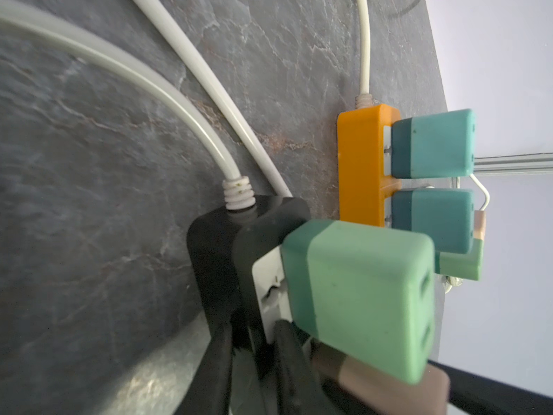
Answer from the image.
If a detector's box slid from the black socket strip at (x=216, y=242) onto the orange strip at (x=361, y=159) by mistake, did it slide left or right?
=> Right.
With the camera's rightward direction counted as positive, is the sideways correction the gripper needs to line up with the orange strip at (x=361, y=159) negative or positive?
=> Positive.
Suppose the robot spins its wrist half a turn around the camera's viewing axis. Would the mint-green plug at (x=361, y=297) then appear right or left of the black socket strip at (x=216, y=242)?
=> Left.
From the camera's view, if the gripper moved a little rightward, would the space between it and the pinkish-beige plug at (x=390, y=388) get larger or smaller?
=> Smaller.
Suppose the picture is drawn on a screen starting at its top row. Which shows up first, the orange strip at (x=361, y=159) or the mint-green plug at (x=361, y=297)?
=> The orange strip.
